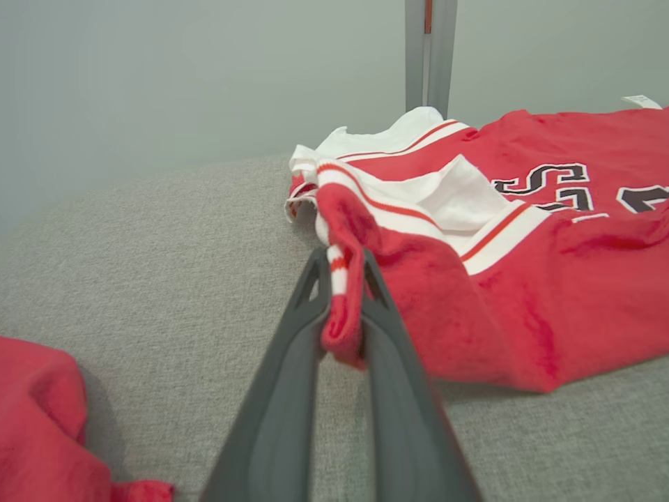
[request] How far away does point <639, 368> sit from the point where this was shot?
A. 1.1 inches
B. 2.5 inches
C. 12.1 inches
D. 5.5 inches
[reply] D
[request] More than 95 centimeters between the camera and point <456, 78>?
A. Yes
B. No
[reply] B
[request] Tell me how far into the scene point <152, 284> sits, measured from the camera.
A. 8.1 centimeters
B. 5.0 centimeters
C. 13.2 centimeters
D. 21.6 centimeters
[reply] D
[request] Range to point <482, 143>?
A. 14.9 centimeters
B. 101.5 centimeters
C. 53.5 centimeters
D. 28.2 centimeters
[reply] D
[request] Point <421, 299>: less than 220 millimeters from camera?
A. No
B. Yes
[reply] B
